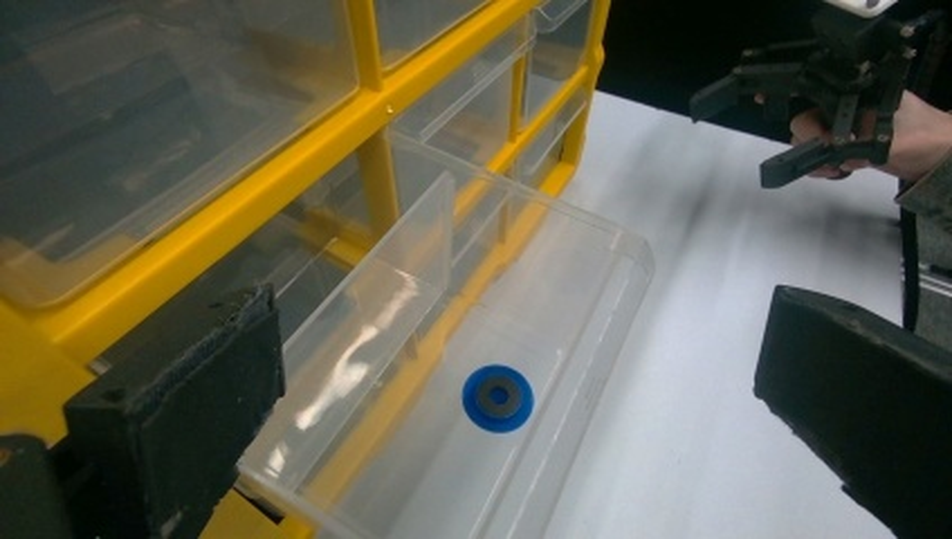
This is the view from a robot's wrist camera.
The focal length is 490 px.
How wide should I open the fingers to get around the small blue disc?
2.8 cm
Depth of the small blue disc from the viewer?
20.0 cm
